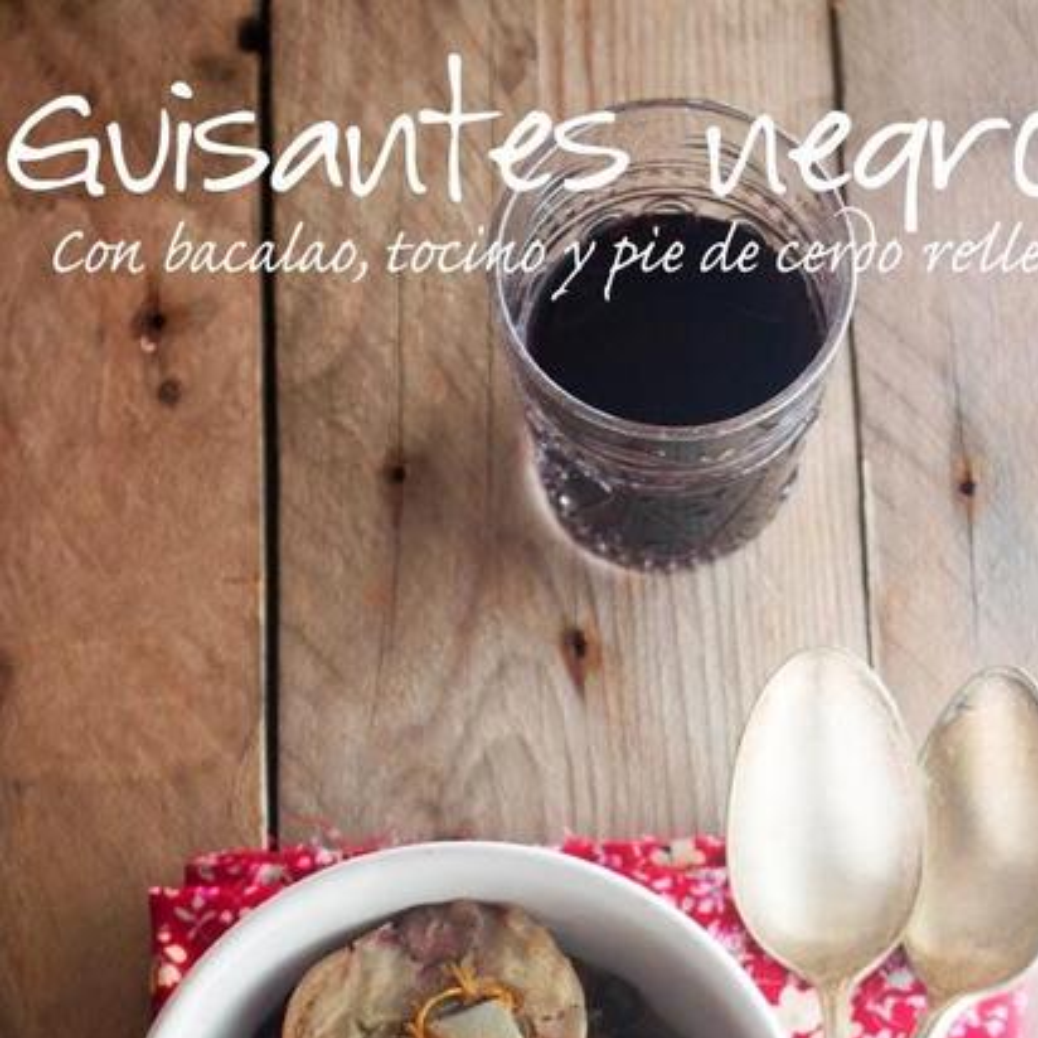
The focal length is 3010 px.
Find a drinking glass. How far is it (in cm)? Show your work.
Pixel: (668, 462)
Edges: (658, 568), (678, 99)
Apparent span = √((678 - 658)² + (568 - 99)²) = 469 px
Actual span ≈ 9.9 cm
Distance from the camera = focal length · actual span / apparent span = 3010 · 9.9 / 469 = 63.5 cm
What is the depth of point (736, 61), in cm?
69.1
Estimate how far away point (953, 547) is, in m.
0.677
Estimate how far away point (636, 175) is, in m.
0.645
